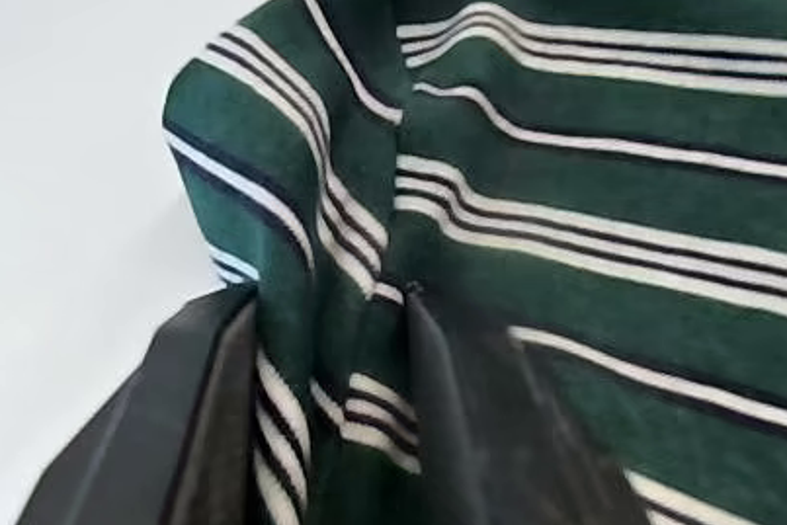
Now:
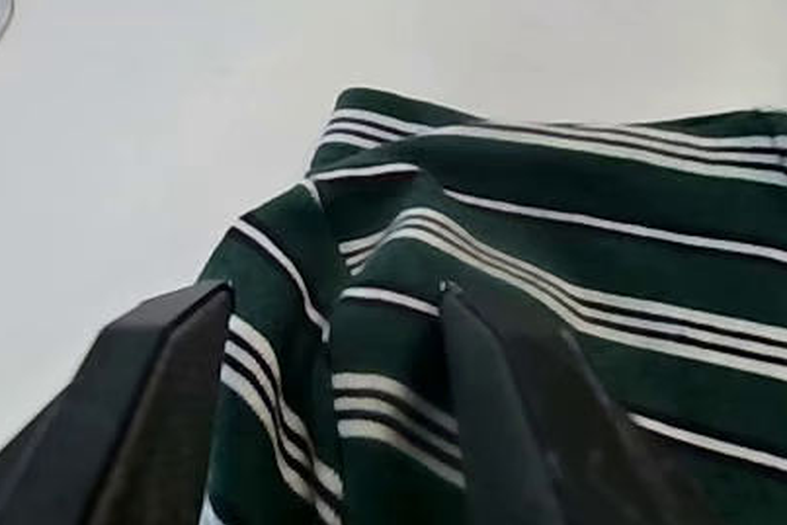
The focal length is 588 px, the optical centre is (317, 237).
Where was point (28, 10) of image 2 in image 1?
out of view
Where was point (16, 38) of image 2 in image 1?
out of view
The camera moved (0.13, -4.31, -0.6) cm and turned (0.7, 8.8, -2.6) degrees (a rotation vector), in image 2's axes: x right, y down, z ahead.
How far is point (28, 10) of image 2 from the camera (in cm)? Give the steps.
Match in image 1: out of view, so can't triangulate
Estimated depth ≈ 19.1 cm
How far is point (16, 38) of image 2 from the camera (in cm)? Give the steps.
Match in image 1: out of view, so can't triangulate
Estimated depth ≈ 18.5 cm
